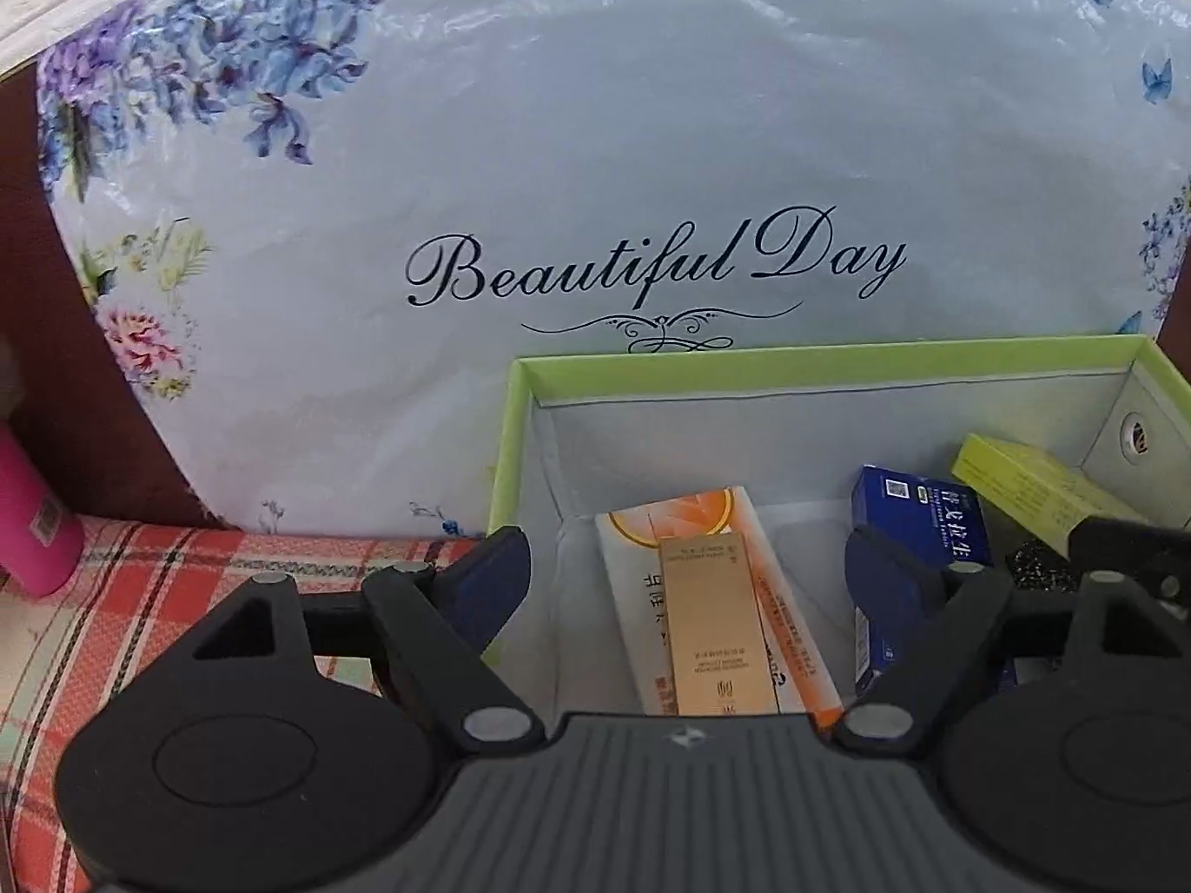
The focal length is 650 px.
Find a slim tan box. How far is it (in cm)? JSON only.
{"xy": [721, 674], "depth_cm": 18.1}
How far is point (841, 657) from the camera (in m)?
0.227
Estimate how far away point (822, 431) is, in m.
0.257
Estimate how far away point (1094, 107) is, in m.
0.184
